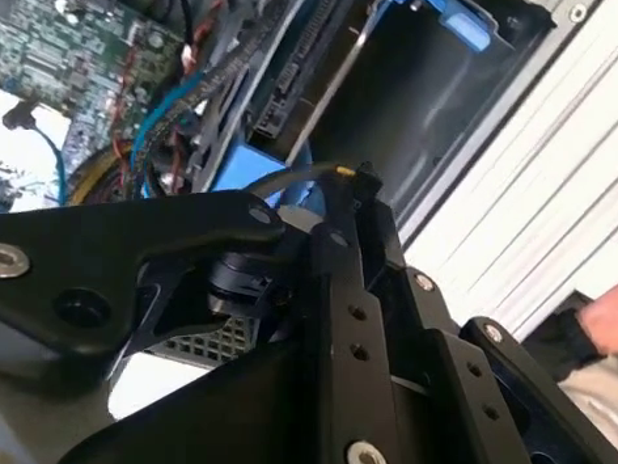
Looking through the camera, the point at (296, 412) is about 8 cm away.
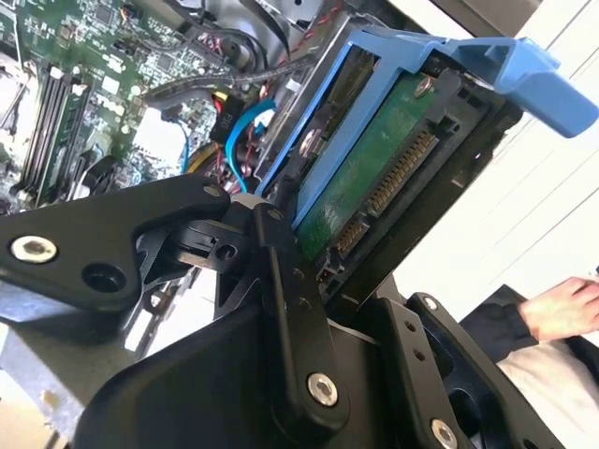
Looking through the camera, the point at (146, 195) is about 9 cm away.
